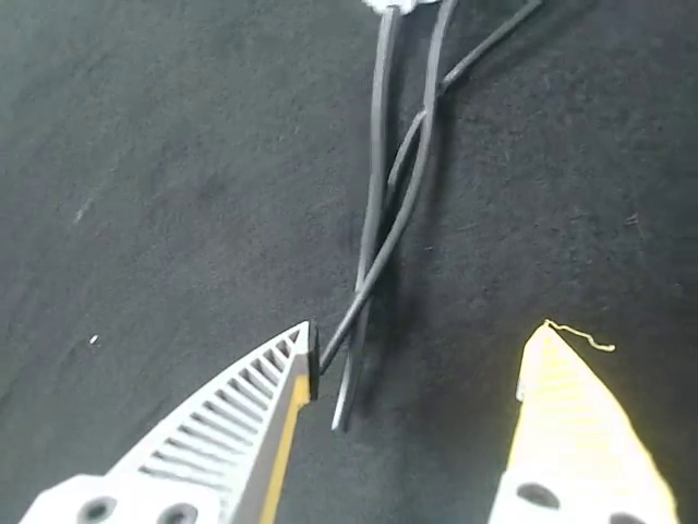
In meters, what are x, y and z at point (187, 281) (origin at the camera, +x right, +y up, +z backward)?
(-0.053, -0.009, -0.176)

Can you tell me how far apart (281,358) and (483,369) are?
62 mm

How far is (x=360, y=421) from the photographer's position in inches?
5.81

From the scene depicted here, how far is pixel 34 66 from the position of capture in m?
0.225

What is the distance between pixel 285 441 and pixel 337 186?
0.091 m

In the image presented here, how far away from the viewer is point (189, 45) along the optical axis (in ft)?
0.653

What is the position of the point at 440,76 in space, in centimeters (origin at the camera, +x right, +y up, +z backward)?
(3.4, 5.8, -16.3)

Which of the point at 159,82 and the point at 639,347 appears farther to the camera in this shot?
the point at 159,82

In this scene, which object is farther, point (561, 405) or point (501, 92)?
point (501, 92)

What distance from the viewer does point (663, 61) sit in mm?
144

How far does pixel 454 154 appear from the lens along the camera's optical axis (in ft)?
0.512

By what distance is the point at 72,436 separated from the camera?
0.578 feet

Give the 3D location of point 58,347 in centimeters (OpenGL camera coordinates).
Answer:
(-10.4, -3.4, -18.6)

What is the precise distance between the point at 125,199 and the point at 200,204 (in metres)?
0.033

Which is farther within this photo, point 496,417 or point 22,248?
point 22,248

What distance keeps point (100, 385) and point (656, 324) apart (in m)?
0.176

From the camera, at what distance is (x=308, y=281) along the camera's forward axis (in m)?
0.162

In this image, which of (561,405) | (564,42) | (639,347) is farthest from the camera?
(564,42)

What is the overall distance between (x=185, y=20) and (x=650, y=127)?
0.173 metres

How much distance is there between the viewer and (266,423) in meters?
0.092

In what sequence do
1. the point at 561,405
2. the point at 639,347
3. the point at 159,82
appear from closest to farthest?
1. the point at 561,405
2. the point at 639,347
3. the point at 159,82

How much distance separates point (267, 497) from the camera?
0.289 ft

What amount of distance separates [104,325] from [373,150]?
116 millimetres
